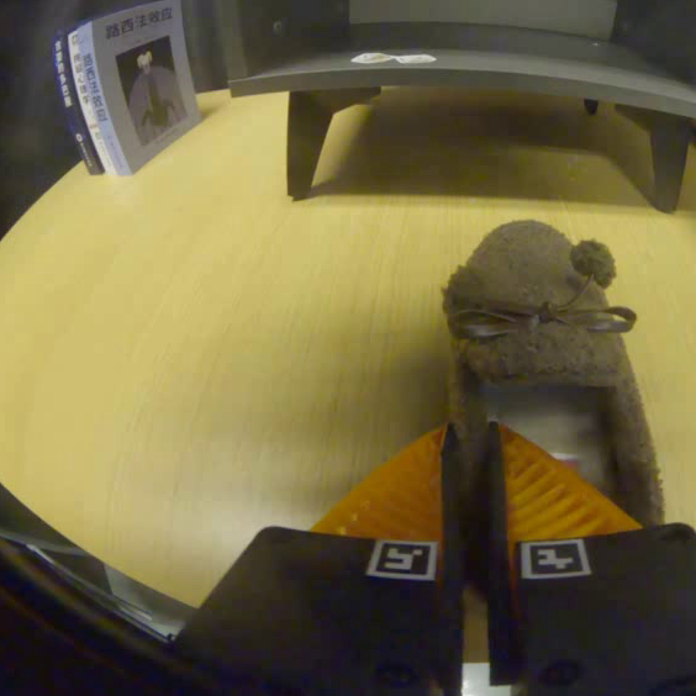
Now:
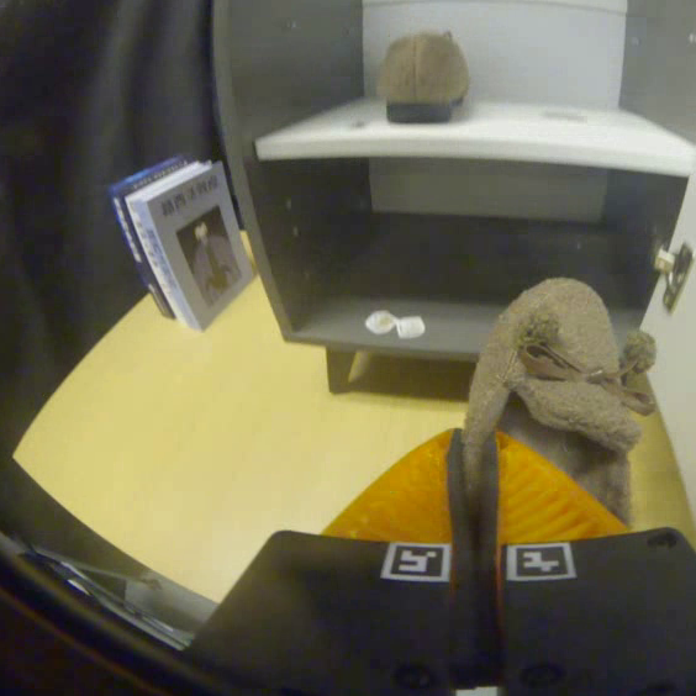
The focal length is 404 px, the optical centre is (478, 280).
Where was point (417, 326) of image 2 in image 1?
[425, 58]
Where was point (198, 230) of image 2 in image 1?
[141, 58]
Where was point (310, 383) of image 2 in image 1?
[261, 193]
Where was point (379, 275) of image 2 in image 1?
[363, 41]
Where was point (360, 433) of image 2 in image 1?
[329, 243]
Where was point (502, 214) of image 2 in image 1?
[501, 19]
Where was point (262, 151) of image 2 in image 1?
out of view
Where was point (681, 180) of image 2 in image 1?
out of view
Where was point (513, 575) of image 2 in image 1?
on the gripper
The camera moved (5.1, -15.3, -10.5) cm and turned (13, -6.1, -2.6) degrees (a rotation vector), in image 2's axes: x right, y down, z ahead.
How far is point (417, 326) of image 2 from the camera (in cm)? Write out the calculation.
Match in image 1: (425, 58)
Lens distortion: too large to triangulate
Depth by eye ≈ 35.2 cm
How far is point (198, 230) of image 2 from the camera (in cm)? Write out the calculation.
Match in image 1: (141, 58)
Lens distortion: too large to triangulate
Depth by eye ≈ 44.7 cm
